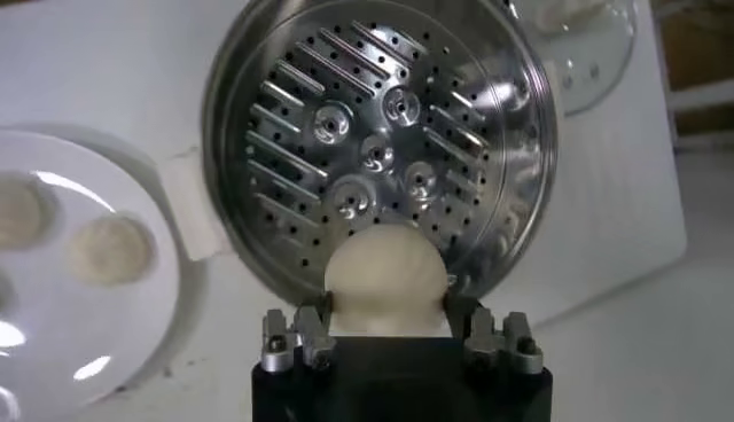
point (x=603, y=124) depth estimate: 62 cm
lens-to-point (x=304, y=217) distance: 36 cm
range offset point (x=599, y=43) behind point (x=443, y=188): 21 cm
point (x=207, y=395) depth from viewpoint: 50 cm
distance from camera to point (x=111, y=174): 43 cm
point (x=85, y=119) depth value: 44 cm
